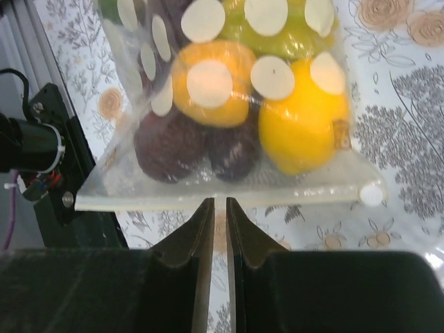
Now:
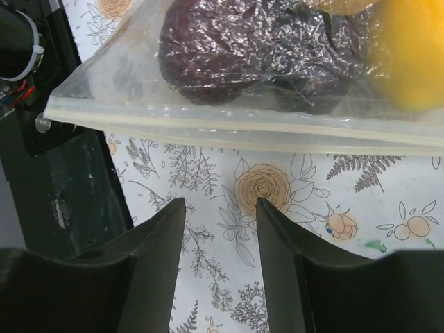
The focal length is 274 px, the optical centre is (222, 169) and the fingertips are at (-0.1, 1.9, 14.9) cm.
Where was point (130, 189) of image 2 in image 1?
[132, 241]
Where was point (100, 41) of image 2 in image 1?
[102, 136]
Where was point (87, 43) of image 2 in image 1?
[93, 138]
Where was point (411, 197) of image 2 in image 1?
[324, 221]
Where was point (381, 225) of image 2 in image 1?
[307, 245]
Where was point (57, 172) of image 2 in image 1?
[80, 235]
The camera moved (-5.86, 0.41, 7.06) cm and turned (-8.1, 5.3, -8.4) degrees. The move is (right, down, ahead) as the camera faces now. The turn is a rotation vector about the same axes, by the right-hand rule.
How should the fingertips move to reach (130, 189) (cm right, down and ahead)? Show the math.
In image 1: (132, 241)
Lens distortion: small
With the camera's turn undone = (132, 241) rotated by (8.1, -5.3, 8.4) degrees = (99, 187)
Parallax in x = 99 - 130 = -31 px
Pixels from centre = 99 - 222 = -123 px
Depth = (focal length * move right - pixels from centre * move ahead) / parallax = (274 * (-5.86) - (-123) * 7.06) / (-31) = (-1605.64 - (-868.38)) / (-31) = -737.26 / (-31) = 23.8 cm
Right of the camera = (x - centre x) * depth / focal length = (130 - 222) * 23.8 / 274 = -8.0 cm
Down from the camera = (y - centre y) * depth / focal length = (189 - 169) * 23.8 / 274 = 1.7 cm
Offset = (right, down, depth) - fingertips = (-8.0, 1.7, 23.8) - (-0.1, 1.9, 14.9) = (-7.9, -0.2, 8.9) cm
Between the fingers? no
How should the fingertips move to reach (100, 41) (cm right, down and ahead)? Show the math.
In image 1: (102, 136)
Lens distortion: small
With the camera's turn undone = (102, 136) rotated by (8.1, -5.3, 8.4) degrees = (76, 73)
Parallax in y = 73 - 41 = 32 px
Pixels from centre = 73 - 169 = -96 px
Depth = (focal length * move down - pixels from centre * move ahead) / parallax = (274 * 0.41 - (-96) * 7.06) / 32 = (112.34 - (-677.76)) / 32 = 790.1 / 32 = 24.7 cm
Right of the camera ~ -11.2 cm
Down from the camera ~ -11.7 cm
Offset = (right, down, depth) - fingertips = (-11.2, -11.7, 24.7) - (-0.1, 1.9, 14.9) = (-11.1, -13.6, 9.8) cm
Between the fingers? no
